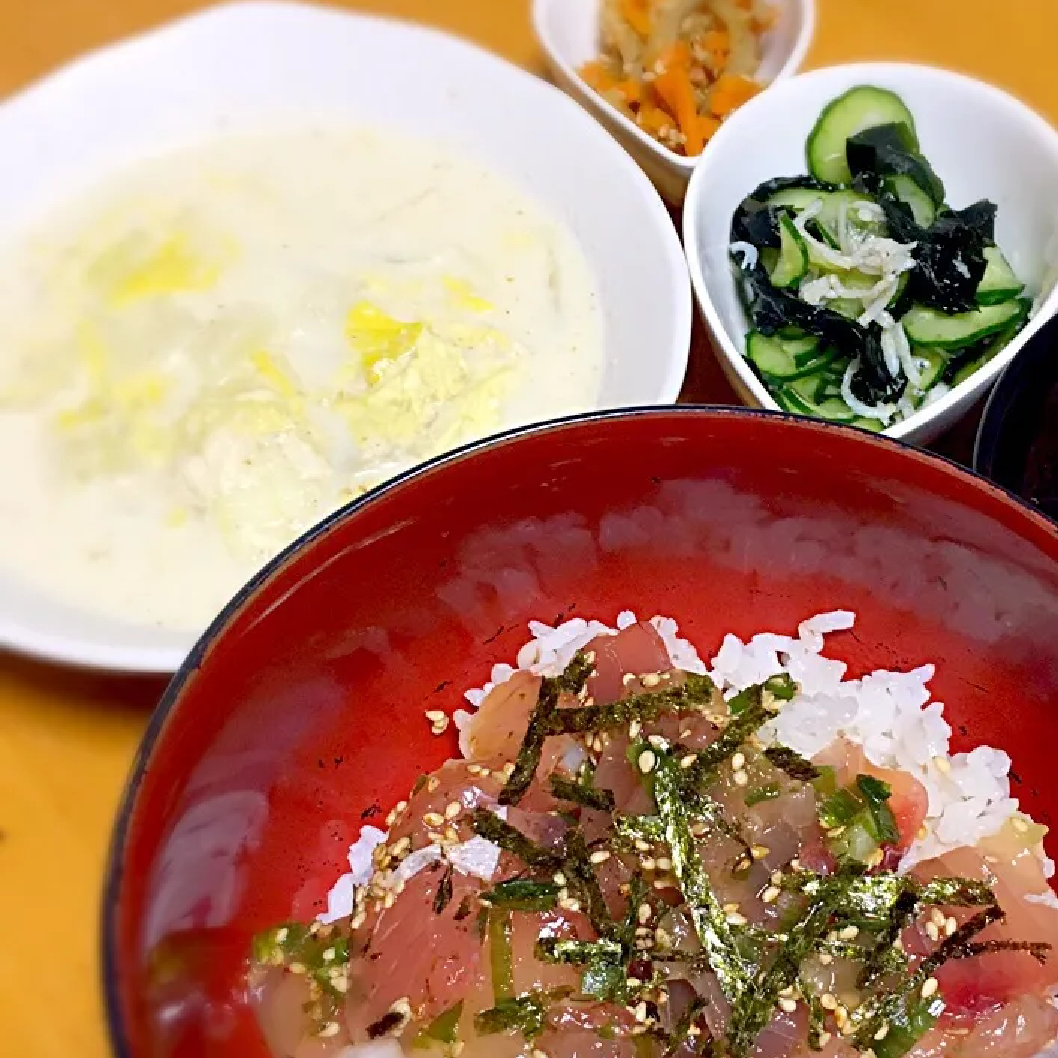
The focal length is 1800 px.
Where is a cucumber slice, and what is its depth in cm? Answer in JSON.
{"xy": [958, 323], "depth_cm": 41.1}
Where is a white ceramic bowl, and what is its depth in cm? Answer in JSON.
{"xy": [965, 168], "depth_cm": 43.4}
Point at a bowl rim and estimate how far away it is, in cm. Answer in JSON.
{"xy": [991, 367], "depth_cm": 38.3}
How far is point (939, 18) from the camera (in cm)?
49.3
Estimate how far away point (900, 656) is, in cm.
36.5
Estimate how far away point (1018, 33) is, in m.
0.489
